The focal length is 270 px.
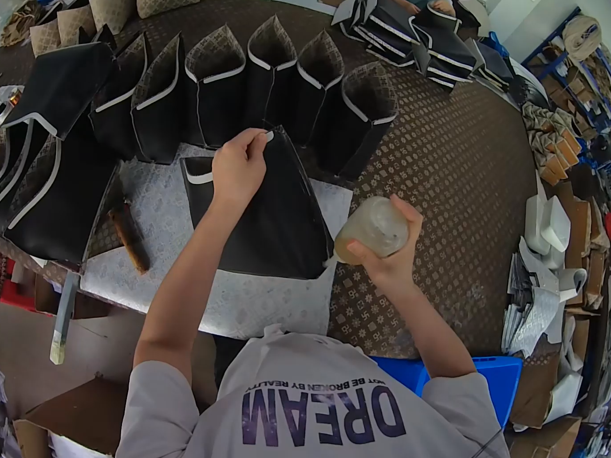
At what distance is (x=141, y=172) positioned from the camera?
2.109 feet

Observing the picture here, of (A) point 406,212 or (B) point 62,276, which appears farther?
(B) point 62,276

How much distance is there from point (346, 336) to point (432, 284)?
0.32m

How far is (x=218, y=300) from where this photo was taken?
0.61 meters

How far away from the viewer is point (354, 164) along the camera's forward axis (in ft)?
2.24

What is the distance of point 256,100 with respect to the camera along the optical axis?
25.94 inches

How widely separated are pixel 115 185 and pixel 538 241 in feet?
5.22

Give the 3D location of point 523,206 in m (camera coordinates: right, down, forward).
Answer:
(1.073, -0.107, 1.020)

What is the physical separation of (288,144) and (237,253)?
189 mm

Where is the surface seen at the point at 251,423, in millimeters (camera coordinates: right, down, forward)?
(-49, 190, 213)

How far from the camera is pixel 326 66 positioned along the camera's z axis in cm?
74.3

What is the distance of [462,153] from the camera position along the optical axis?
3.133 feet

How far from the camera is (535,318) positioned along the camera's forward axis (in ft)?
2.42

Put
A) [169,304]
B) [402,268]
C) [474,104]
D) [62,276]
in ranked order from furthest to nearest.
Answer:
[474,104] > [62,276] > [402,268] > [169,304]

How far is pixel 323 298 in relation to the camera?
66.6 centimetres

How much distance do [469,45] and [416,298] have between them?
70.81 inches

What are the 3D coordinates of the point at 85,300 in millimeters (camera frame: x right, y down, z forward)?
(-1010, 337, 928)

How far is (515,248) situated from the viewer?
923 millimetres

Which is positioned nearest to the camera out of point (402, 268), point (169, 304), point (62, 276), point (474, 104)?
point (169, 304)

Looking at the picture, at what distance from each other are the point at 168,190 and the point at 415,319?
641 mm

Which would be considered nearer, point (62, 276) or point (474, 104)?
point (62, 276)

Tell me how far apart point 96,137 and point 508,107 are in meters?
2.12

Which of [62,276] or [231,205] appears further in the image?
[62,276]
